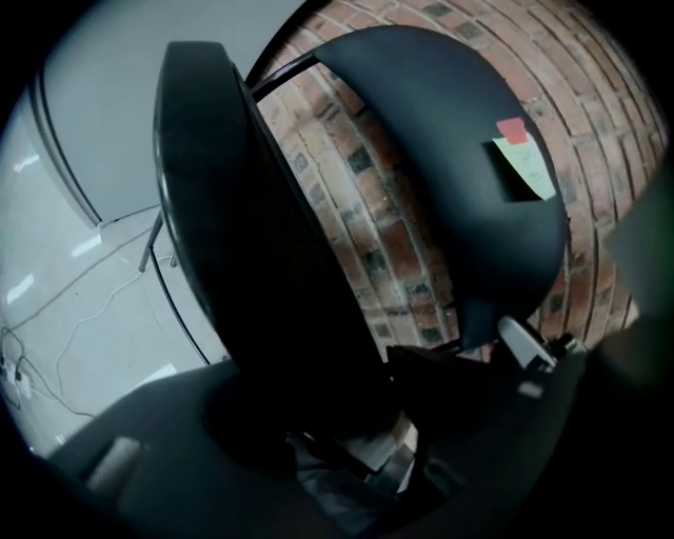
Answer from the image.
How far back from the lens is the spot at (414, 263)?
26.3 cm.
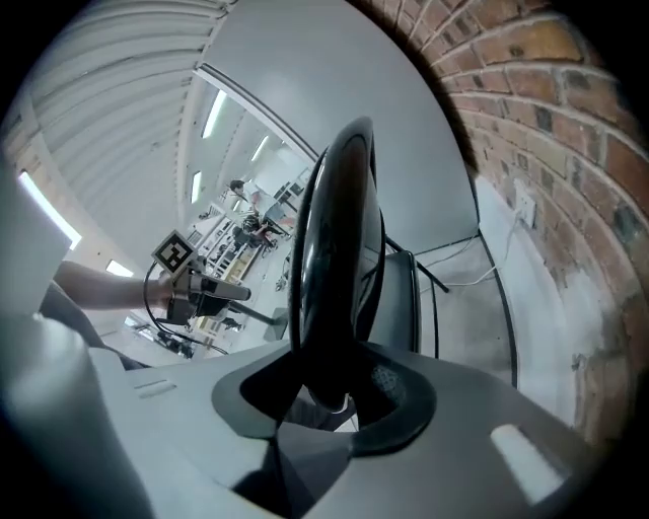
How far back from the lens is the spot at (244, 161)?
384.9 cm.
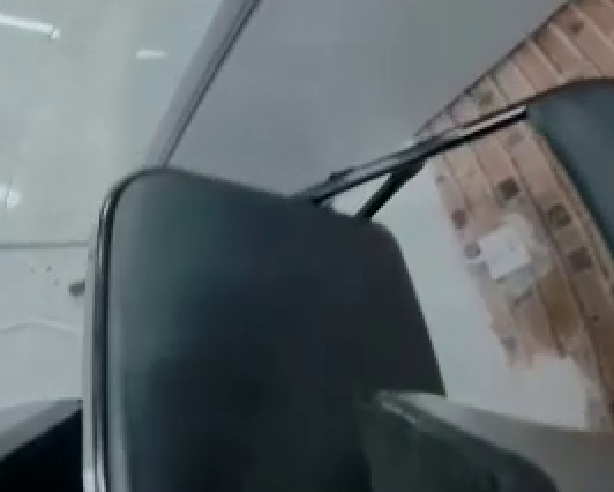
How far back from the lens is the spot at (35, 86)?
59.6 cm.
